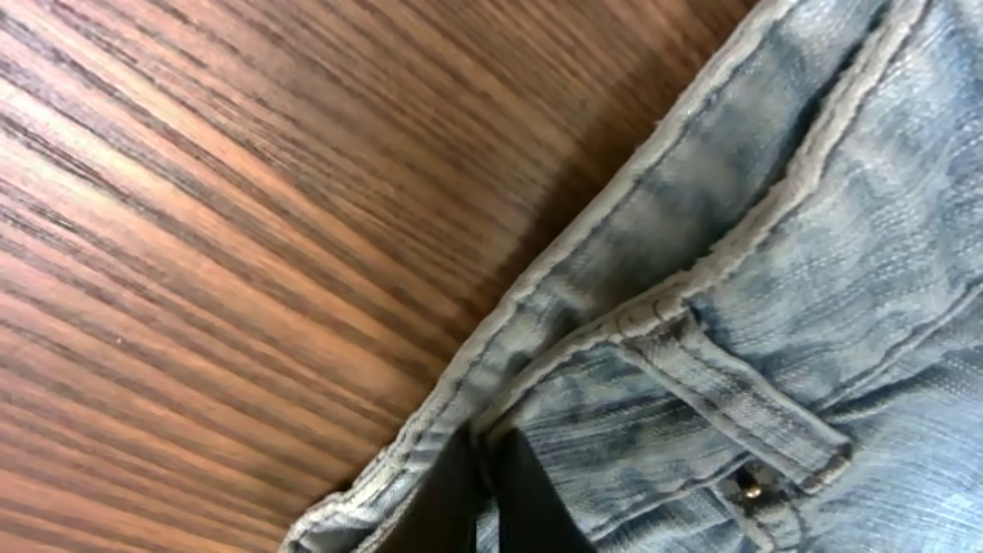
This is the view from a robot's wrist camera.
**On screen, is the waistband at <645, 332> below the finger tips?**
no

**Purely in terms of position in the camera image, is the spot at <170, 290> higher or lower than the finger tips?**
higher

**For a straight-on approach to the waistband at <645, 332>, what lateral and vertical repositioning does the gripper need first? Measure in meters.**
0.025 to the right / 0.030 up

